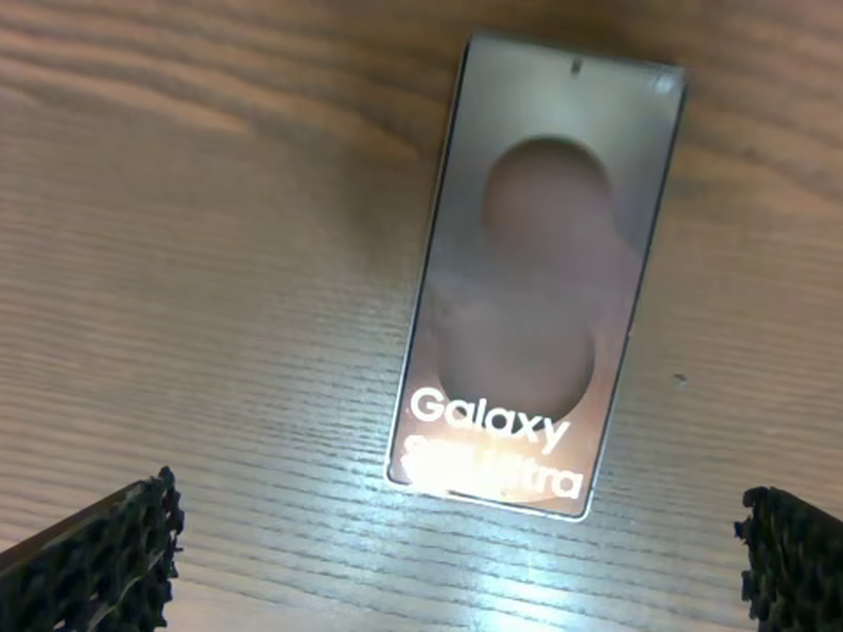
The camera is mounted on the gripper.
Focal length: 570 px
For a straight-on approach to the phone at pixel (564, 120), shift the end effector 3.0cm right and 4.7cm up.
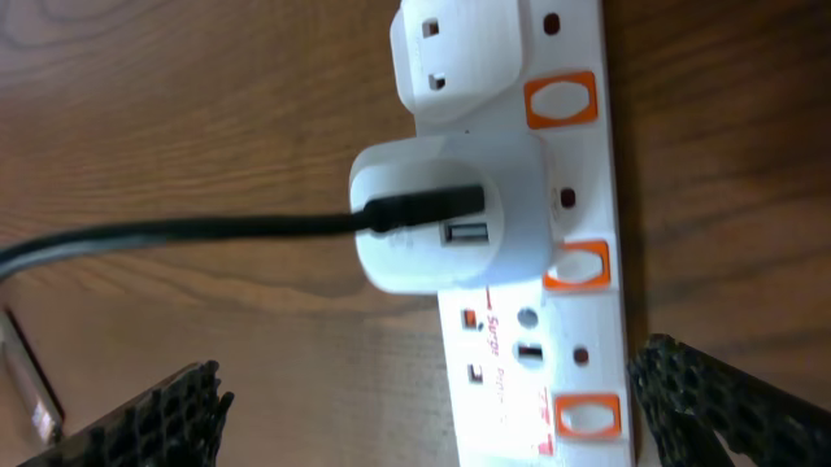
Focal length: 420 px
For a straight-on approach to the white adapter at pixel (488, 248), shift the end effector 2.1cm right and 1.8cm up.
